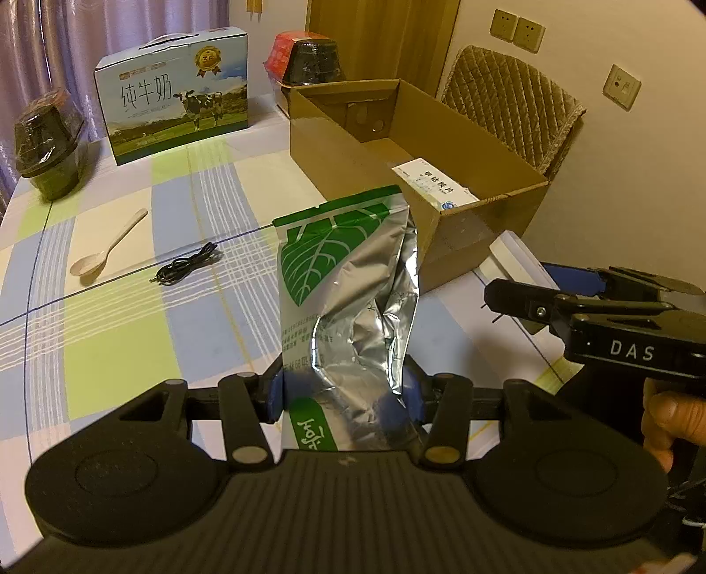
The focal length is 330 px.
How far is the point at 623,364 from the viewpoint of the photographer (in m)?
0.09

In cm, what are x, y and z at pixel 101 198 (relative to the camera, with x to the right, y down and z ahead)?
(-40.9, -13.7, 42.2)

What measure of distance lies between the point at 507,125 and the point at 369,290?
2.796 feet

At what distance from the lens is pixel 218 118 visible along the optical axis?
1.737 feet

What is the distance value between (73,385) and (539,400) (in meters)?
0.40

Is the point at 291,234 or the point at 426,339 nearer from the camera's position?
the point at 291,234

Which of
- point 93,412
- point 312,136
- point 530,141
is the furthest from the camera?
point 530,141

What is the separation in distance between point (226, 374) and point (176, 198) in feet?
0.96

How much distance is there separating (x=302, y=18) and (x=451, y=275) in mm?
708

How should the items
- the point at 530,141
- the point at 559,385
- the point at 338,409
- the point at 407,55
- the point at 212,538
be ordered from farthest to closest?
the point at 407,55
the point at 530,141
the point at 559,385
the point at 338,409
the point at 212,538

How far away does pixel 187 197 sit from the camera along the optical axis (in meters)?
0.44

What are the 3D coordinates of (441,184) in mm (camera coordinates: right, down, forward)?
(116, -119, 383)

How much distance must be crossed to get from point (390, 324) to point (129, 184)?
0.53 meters

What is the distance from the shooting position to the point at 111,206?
0.41m

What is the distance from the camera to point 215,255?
1.256ft

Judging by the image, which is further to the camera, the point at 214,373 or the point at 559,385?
the point at 559,385

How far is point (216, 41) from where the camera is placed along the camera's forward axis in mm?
409

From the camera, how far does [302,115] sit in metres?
0.43

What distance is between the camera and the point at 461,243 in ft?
1.07

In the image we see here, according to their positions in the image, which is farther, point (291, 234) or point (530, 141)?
point (530, 141)

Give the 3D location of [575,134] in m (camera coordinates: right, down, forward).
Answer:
(0.587, -0.378, 0.636)

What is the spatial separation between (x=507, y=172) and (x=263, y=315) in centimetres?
37.1

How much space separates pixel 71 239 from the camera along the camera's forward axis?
0.36 meters
